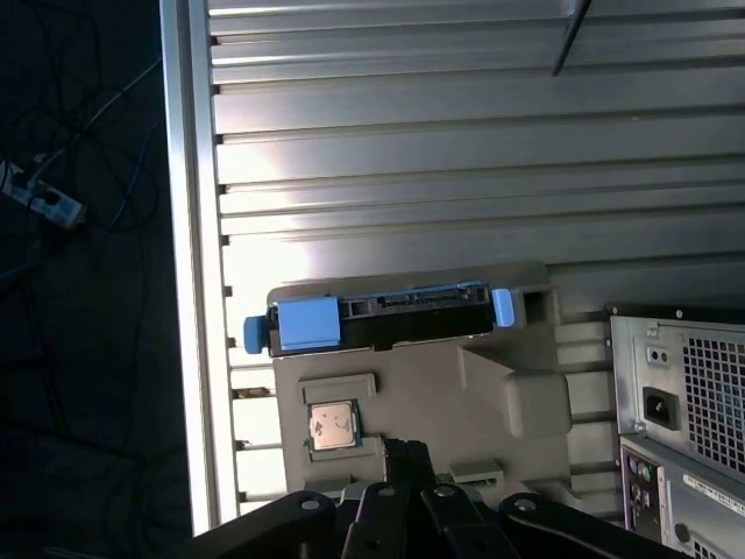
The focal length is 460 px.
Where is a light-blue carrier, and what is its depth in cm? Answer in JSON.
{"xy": [309, 323], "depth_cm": 19.8}
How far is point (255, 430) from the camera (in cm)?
35.4
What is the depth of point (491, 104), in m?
0.36
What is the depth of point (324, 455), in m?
0.34
